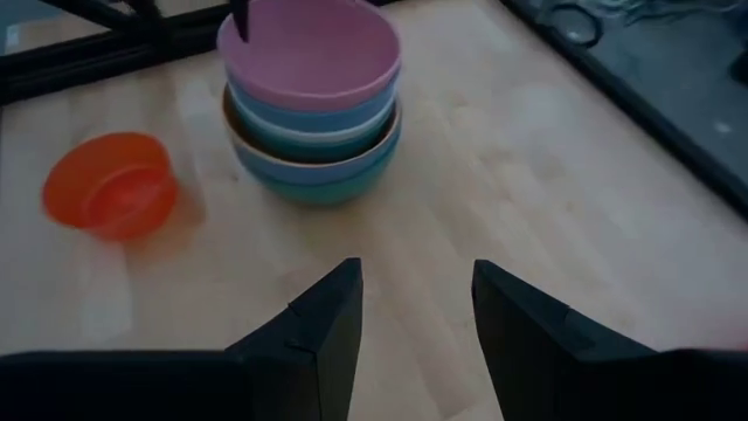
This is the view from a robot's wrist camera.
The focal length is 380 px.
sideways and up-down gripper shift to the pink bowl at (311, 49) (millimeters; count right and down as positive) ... -73, -73
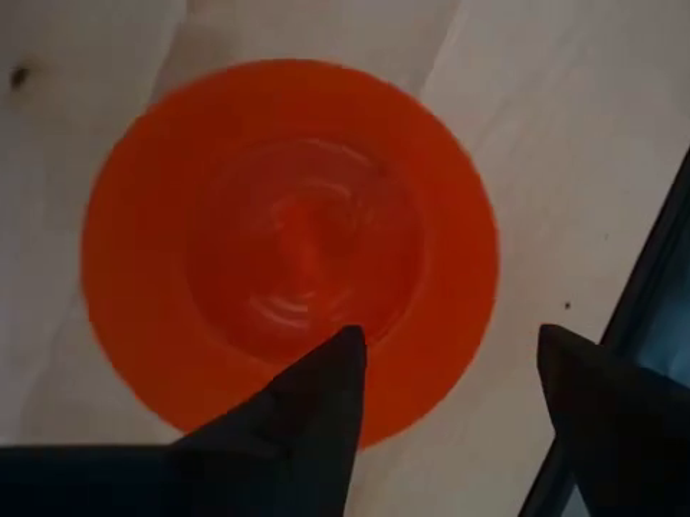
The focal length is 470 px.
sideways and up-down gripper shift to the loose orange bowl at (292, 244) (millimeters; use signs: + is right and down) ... -56, -2
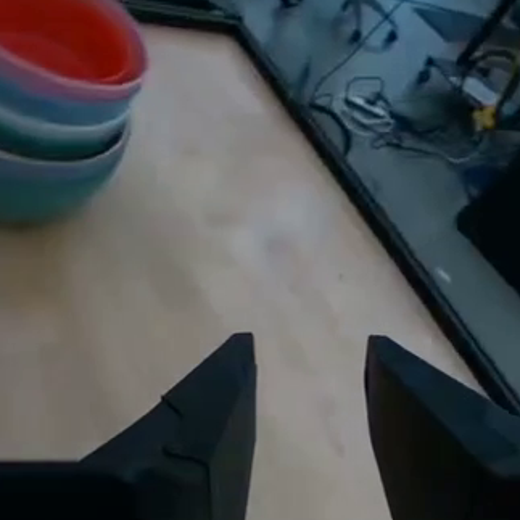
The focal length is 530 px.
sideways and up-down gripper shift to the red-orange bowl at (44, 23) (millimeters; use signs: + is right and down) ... -176, -92
